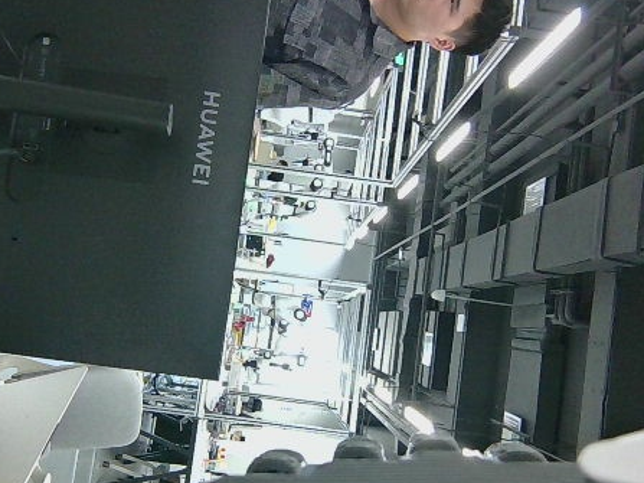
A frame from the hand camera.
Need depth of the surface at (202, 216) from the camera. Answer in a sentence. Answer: Seen from the camera, the surface at (202, 216) lies at a depth of 72.6 cm.
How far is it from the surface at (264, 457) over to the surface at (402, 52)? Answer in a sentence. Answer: The actual distance between the surface at (264, 457) and the surface at (402, 52) is close to 155.7 cm.
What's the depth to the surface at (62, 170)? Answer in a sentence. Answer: The distance from the camera to the surface at (62, 170) is 73.3 cm.
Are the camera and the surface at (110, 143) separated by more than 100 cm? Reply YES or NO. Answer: NO
